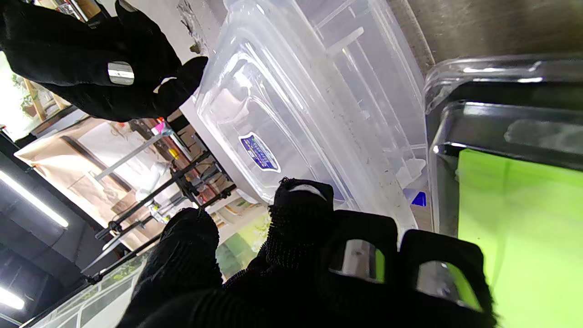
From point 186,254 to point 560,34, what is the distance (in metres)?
0.160

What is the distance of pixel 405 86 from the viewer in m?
0.143

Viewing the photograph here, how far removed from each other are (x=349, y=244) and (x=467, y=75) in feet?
0.226

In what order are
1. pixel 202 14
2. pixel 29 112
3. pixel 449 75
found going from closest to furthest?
pixel 449 75 < pixel 202 14 < pixel 29 112

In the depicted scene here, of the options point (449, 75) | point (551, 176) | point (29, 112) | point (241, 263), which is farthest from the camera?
point (29, 112)

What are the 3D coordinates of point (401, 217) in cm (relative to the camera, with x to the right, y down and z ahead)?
(7.8, 2.9, 16.6)

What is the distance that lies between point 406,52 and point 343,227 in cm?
10.2

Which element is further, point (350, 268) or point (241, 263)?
point (241, 263)

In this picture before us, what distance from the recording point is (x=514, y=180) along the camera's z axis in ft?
0.239

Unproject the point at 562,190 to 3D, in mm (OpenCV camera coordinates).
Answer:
(74, 4, 65)

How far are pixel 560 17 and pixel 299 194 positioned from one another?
109mm

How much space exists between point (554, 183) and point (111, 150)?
2.605m

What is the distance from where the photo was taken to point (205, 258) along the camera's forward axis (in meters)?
0.106

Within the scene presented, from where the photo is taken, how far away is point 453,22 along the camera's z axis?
0.106m

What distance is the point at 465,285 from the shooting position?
0.073 m

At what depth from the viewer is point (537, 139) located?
6.7cm

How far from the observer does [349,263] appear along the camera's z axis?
82mm

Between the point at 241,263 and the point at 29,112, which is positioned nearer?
the point at 241,263

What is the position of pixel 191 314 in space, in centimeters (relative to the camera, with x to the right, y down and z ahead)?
(-2.7, 4.0, 7.1)

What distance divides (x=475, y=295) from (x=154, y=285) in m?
0.104

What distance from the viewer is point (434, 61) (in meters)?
0.124

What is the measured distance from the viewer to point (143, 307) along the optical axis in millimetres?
81
